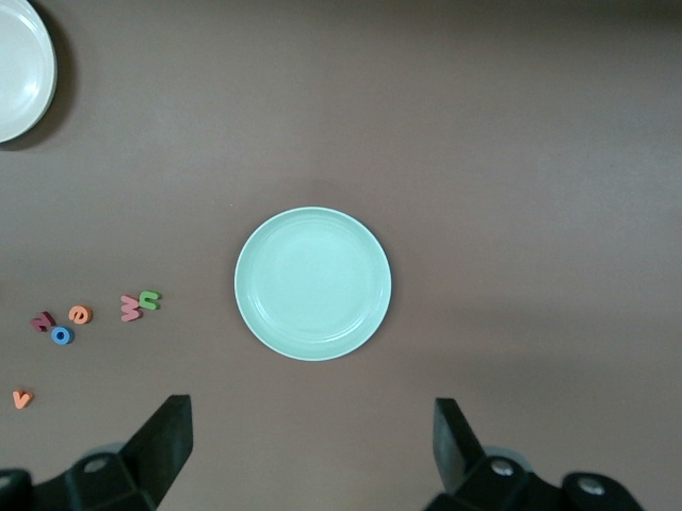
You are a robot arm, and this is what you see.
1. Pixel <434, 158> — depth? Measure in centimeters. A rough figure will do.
Roughly 52cm.
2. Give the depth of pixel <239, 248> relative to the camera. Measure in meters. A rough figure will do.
It's about 0.55m away.
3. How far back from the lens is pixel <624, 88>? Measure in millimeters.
It's 503mm away.
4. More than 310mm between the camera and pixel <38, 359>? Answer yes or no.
yes
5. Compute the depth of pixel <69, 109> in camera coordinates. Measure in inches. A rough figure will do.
Estimated at 21in.
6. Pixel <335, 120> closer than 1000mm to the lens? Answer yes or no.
yes
